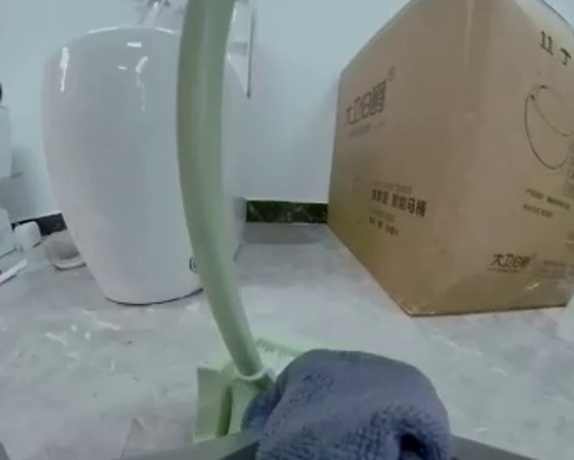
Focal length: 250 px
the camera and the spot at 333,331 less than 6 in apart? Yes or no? No
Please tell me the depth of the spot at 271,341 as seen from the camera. The spot at 271,341 appears at a camera distance of 173 mm.
